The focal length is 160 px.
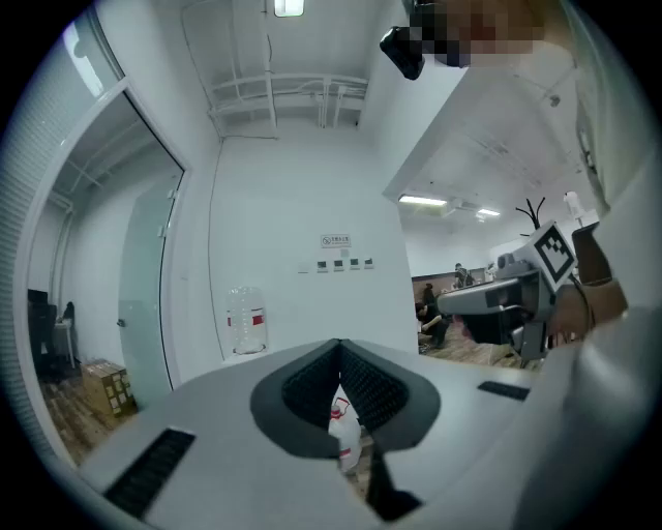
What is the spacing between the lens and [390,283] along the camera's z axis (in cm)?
135.6

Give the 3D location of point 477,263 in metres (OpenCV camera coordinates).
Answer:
(4.889, -0.043, 4.248)

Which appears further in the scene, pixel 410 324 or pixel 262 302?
pixel 410 324

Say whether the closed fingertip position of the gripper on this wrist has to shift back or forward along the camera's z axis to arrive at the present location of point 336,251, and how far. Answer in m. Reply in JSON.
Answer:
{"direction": "forward", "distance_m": 1.218}

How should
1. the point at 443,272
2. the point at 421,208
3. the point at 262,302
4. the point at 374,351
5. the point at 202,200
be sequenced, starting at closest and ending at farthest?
1. the point at 374,351
2. the point at 262,302
3. the point at 202,200
4. the point at 421,208
5. the point at 443,272

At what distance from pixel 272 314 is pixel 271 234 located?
657 millimetres

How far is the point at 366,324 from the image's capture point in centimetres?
125.1

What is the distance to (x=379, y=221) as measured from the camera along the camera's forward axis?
146.1 cm

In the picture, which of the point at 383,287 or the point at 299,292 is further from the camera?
the point at 383,287

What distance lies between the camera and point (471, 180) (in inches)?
113.75

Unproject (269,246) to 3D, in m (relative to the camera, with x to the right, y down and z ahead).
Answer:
(-0.538, -0.148, 1.241)

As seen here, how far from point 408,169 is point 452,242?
432.2 centimetres

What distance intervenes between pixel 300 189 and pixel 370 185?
0.734m

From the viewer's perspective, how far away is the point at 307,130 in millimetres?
1577

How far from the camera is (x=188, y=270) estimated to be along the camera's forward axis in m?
1.050

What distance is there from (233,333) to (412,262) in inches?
159.23

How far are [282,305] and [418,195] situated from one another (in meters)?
3.448

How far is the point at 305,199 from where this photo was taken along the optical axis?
54.22 inches

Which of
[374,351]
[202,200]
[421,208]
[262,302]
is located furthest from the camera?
[421,208]

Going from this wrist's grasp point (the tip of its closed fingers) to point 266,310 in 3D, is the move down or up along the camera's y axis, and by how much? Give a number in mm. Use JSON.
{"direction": "down", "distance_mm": 302}

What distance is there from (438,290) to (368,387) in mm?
5027

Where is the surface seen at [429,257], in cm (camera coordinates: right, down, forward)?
(266.0, -20.8, 396.1)

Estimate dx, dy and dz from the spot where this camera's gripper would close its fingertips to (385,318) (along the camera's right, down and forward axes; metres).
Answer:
(0.437, 0.414, 1.177)

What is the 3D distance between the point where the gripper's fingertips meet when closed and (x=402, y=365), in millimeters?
52

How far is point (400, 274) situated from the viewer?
1.388 m

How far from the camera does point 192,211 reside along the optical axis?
1099 millimetres
